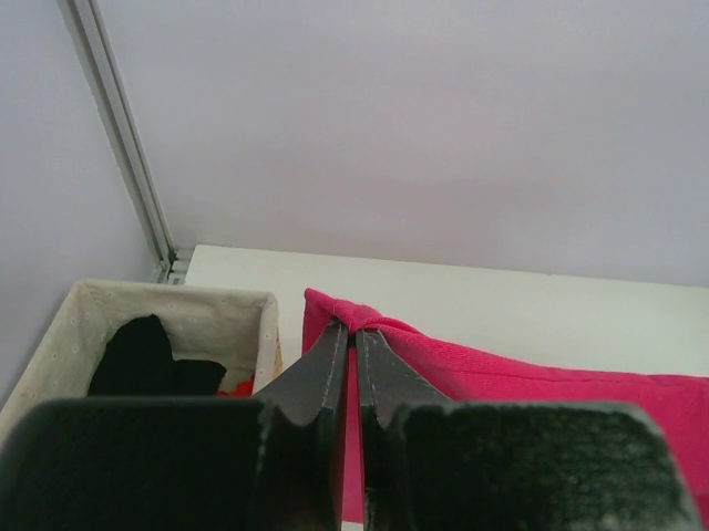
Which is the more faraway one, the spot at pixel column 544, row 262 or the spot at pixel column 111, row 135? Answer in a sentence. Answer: I think the spot at pixel column 544, row 262.
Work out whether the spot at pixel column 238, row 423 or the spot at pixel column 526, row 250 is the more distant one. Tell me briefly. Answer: Farther: the spot at pixel column 526, row 250
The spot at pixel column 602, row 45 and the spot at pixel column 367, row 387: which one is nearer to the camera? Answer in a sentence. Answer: The spot at pixel column 367, row 387 sits closer.
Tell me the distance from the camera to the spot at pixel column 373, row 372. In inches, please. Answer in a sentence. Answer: The depth is 3.6 in.
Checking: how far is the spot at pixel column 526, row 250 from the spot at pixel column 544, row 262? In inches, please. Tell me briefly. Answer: Estimated: 2.3 in.
